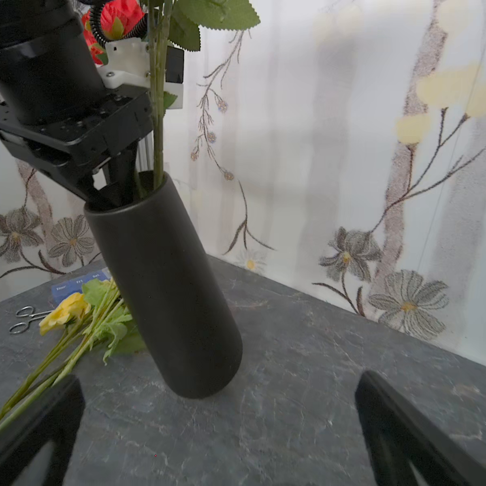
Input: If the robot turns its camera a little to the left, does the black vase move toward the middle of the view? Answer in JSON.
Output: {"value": "yes"}
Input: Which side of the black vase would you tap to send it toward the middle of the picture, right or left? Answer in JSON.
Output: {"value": "left"}
